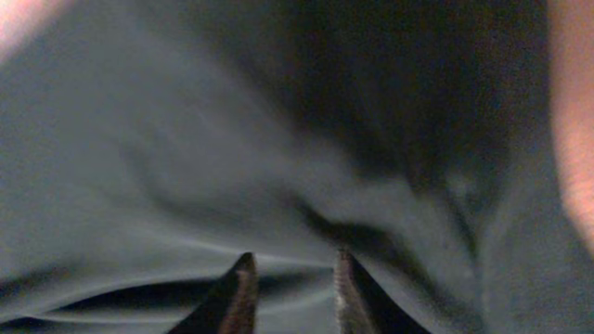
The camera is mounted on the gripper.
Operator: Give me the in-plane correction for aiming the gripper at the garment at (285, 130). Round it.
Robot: Correction is 0 cm to the left and 3 cm up.
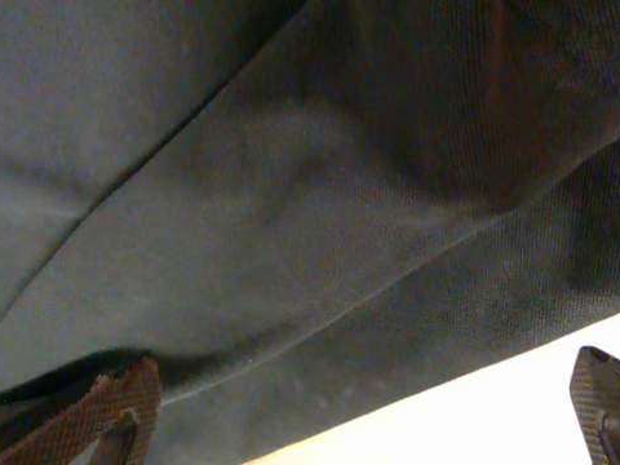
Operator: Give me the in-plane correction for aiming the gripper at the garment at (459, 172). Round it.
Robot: Correction is 3 cm to the right and 4 cm up.
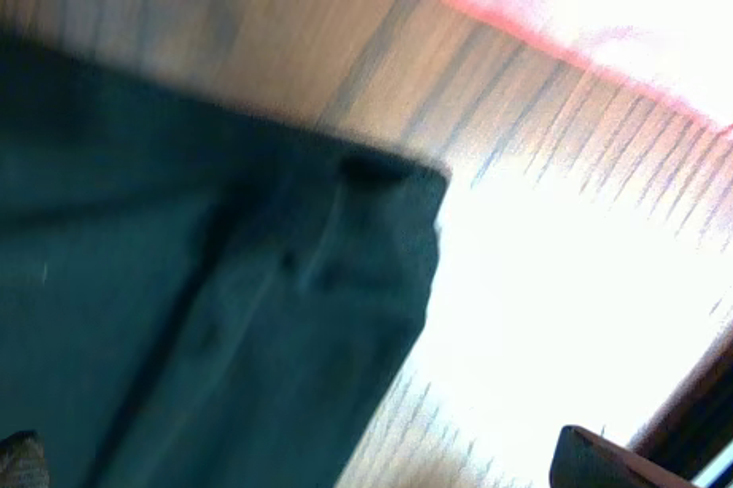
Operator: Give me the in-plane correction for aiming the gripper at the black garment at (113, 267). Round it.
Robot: Correction is 6 cm to the left and 0 cm up.
